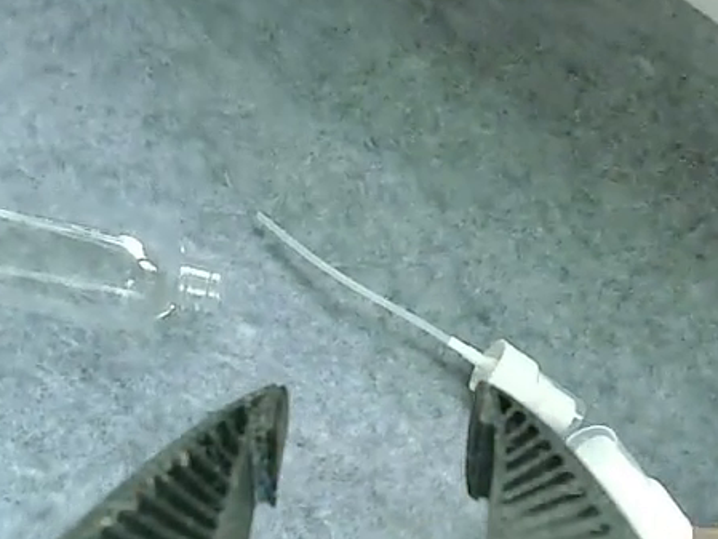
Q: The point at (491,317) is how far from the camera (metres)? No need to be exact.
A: In this image, the depth of the point at (491,317) is roughly 0.30 m.
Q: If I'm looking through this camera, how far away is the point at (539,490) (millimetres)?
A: The distance from the camera to the point at (539,490) is 100 mm.
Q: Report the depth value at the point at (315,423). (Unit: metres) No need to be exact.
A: In this image, the depth of the point at (315,423) is roughly 0.27 m.
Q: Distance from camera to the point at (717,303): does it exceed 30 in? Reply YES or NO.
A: NO
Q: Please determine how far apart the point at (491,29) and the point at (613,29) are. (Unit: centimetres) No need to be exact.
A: The vector from the point at (491,29) to the point at (613,29) has a length of 6 cm.
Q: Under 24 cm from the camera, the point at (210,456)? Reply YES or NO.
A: YES
